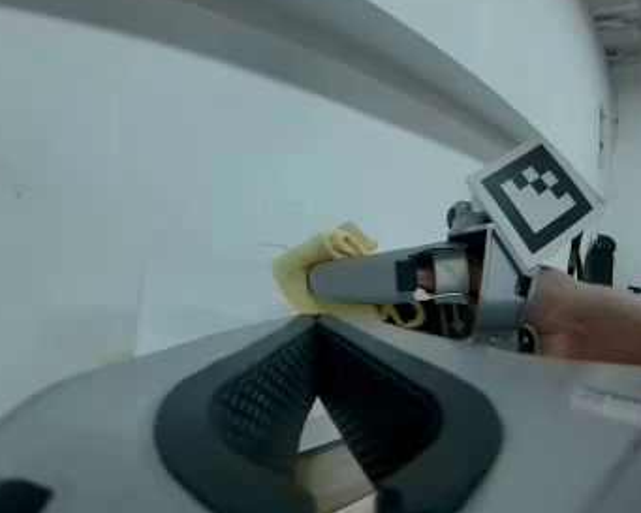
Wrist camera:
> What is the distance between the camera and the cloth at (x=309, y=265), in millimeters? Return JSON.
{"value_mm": 213}
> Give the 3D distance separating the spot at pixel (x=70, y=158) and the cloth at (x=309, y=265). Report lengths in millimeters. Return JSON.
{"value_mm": 472}
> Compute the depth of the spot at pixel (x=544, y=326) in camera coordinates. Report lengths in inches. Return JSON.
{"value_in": 6.3}
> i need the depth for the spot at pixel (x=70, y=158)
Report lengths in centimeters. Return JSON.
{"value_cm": 36.5}
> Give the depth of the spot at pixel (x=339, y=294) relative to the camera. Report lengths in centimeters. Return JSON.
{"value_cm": 20.0}
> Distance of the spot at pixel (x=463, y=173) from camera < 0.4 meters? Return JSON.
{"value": false}
